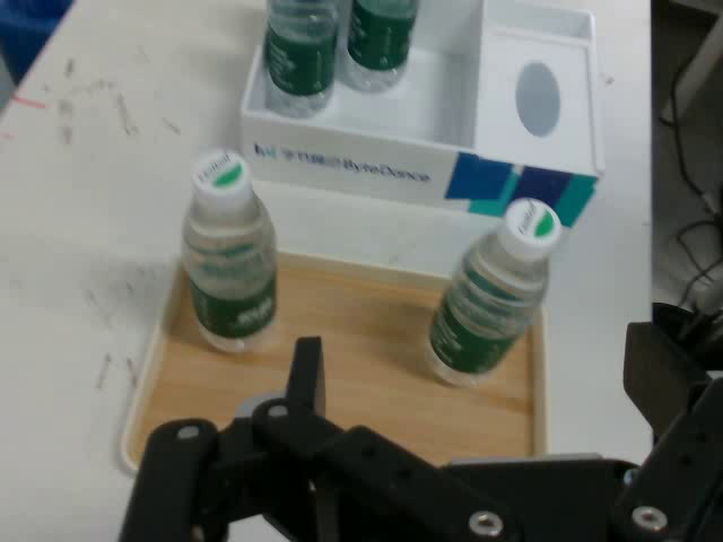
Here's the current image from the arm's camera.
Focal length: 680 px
point (57, 382) distance from viewpoint - 506 mm
dist point (224, 24) to point (564, 69) - 343 mm
point (224, 24) rearward offset from point (534, 128) - 130 mm
depth at point (564, 69) - 617 mm
point (351, 405) or point (149, 148) in front - point (351, 405)
point (170, 206) camera depth - 592 mm
distance point (534, 128) to point (57, 382) - 427 mm
